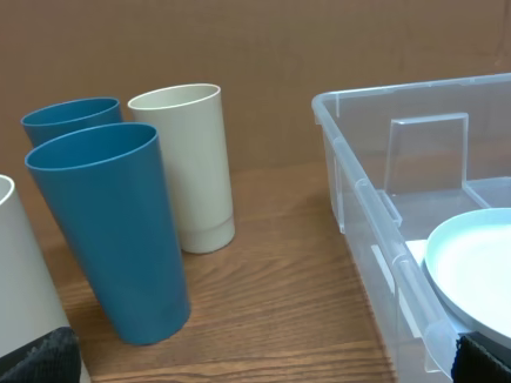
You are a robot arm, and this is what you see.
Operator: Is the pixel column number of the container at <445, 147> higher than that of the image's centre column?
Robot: yes
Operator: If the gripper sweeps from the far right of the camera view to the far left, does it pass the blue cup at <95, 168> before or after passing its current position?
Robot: after
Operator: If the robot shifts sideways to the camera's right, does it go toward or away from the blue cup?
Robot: away from
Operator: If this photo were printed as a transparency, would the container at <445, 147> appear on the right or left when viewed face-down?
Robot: left
